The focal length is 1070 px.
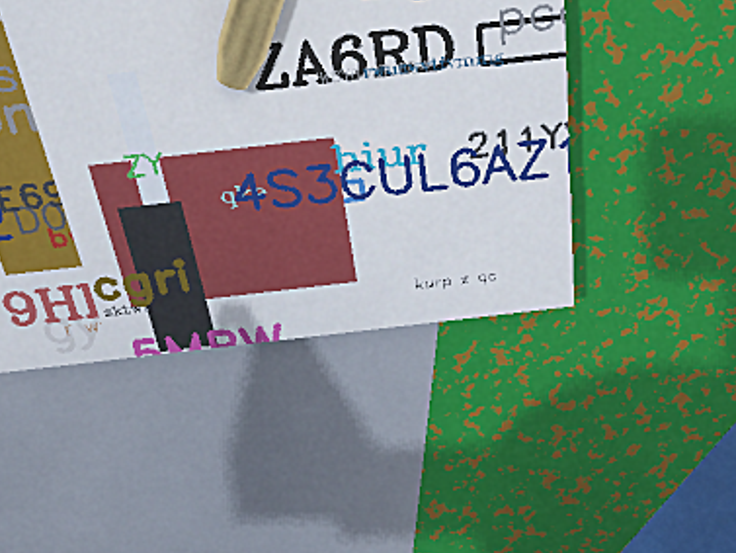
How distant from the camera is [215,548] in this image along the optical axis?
1.070 ft

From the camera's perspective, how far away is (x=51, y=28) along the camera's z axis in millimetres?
209

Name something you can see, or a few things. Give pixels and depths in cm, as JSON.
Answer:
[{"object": "book", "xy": [104, 18], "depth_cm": 20.8}]

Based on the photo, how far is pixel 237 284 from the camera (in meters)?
0.242

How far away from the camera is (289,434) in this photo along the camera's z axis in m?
0.302

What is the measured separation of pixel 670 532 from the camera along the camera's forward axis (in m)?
1.517
